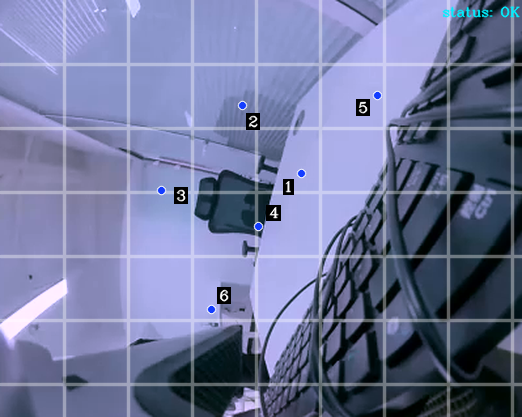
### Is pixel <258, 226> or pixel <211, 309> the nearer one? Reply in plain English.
Closer: pixel <258, 226>

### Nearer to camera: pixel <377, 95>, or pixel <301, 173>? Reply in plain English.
Going with pixel <377, 95>.

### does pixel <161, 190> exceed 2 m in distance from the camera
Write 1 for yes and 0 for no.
1

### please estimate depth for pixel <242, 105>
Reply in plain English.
0.66 m.

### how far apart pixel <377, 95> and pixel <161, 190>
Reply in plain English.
Close to 3.35 m.

